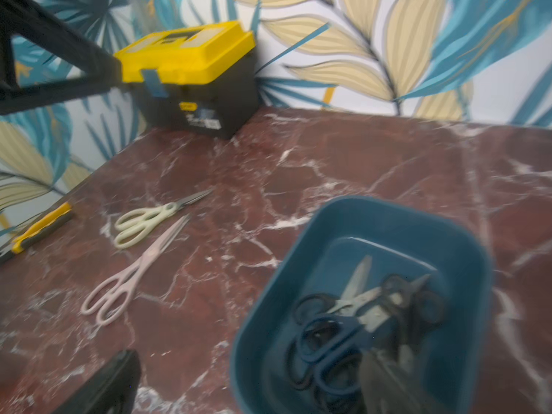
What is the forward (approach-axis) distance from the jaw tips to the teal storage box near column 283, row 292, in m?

0.153 meters.

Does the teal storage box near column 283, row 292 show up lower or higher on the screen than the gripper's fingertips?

Higher.

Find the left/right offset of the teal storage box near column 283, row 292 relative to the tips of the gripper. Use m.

Right by 0.038 meters.

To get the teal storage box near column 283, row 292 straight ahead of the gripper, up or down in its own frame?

Down.

